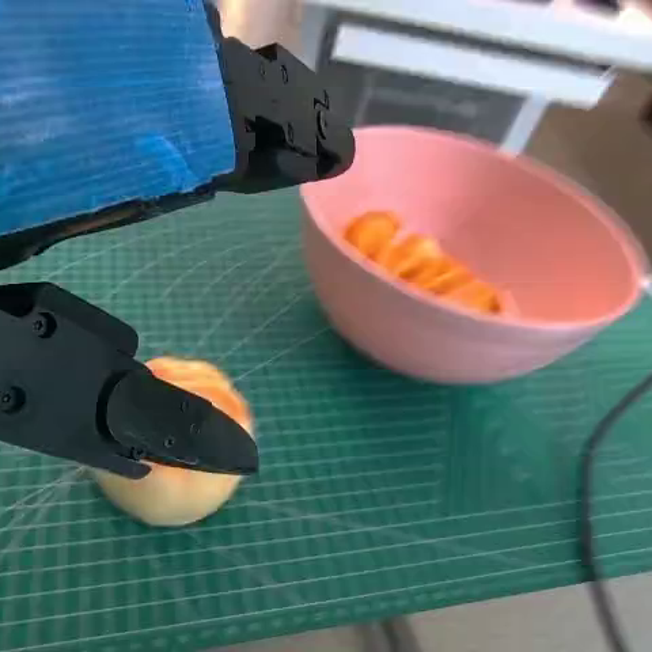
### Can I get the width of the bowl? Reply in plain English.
Edge to edge, the bowl spans 0.150 m.

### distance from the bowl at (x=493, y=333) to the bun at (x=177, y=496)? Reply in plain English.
Taking depth into account, the bowl and the bun are 0.147 m apart.

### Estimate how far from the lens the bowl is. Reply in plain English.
The range from the camera to the bowl is 0.225 m.

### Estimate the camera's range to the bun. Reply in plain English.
The bun appears at a camera distance of 0.205 m.

